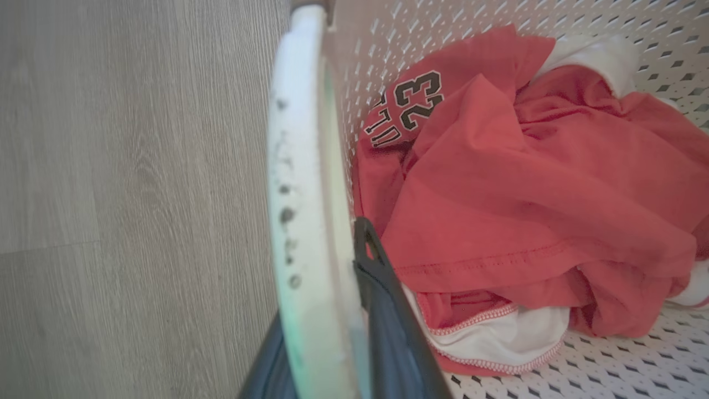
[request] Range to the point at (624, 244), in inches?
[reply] 5.6 in.
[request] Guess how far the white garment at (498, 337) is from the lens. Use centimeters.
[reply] 15.9 cm.
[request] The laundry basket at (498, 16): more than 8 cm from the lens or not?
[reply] Yep.
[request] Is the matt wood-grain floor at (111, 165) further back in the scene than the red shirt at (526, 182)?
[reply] Yep.
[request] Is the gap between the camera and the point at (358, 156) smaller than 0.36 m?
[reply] Yep.
